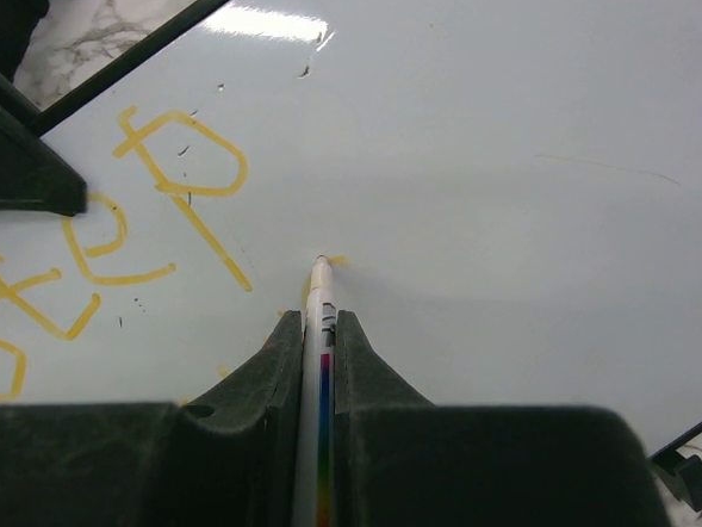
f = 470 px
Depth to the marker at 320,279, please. 17.6 cm or so.
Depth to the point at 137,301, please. 18.2 cm or so.
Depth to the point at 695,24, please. 21.2 cm or so.
